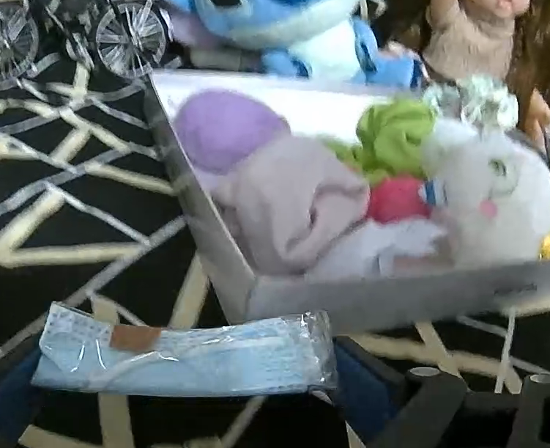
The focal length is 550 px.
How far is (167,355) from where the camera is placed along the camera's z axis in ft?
0.43

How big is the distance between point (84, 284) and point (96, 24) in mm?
287

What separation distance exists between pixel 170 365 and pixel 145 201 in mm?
176

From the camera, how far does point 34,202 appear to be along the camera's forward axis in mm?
267

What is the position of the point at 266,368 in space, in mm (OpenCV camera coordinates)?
(-1, 35, 130)

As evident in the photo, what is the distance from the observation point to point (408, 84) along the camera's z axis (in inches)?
18.01

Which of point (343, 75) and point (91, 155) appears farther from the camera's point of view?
point (343, 75)

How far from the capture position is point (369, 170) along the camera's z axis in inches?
12.51

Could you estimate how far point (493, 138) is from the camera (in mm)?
289

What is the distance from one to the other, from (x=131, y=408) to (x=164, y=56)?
39.0 centimetres

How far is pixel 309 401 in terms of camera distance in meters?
0.21

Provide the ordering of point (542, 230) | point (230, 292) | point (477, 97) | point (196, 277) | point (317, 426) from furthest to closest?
point (477, 97) → point (542, 230) → point (196, 277) → point (230, 292) → point (317, 426)

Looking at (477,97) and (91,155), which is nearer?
(91,155)

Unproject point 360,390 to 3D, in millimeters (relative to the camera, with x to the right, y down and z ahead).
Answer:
(20, 37, 119)

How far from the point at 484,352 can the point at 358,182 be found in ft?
0.34

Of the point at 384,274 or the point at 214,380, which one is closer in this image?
the point at 214,380

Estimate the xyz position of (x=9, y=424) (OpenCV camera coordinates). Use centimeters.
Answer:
(-5.4, 4.2, 9.9)

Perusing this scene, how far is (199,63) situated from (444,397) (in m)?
0.47

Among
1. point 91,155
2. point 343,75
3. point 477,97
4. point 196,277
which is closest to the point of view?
point 196,277

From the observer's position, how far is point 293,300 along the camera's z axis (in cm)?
21.1

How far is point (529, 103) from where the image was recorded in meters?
0.51

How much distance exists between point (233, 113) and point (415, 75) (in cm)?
20.0

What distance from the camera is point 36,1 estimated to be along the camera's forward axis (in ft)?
1.28
